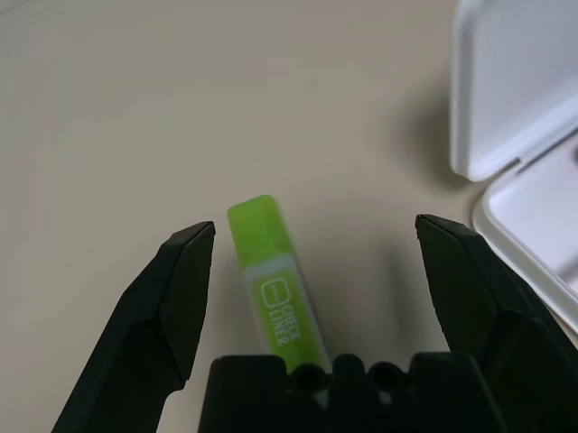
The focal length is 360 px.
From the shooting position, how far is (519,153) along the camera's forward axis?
155 millimetres

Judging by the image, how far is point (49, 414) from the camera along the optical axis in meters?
0.159

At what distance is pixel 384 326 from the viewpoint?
15.1 cm

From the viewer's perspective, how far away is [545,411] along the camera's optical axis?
6.5cm

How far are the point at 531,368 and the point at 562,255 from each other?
0.322 ft

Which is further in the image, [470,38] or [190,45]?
[190,45]

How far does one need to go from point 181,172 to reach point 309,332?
0.378ft

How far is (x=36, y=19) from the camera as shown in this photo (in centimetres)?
30.1

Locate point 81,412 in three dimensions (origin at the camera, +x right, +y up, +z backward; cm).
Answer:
(-3.6, -3.4, -6.1)

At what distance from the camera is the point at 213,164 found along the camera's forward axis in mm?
202

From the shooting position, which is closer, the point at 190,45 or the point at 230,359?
the point at 230,359

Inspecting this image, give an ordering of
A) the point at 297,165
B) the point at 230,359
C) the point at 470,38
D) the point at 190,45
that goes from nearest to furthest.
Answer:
the point at 230,359 < the point at 470,38 < the point at 297,165 < the point at 190,45

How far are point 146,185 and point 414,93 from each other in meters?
0.160

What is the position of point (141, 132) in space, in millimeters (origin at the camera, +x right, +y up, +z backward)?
(-93, 54, -223)

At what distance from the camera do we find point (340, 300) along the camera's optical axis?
158 millimetres

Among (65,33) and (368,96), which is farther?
(65,33)

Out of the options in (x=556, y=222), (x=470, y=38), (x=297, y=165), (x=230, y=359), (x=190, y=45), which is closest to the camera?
(x=230, y=359)

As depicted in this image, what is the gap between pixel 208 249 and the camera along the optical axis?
116 mm

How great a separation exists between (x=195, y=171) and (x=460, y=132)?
0.446 ft

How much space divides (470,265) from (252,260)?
0.330ft

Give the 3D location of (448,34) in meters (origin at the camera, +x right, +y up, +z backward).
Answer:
(0.094, 0.109, -0.211)

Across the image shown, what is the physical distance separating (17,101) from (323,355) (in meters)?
0.279

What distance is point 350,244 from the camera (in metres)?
0.169
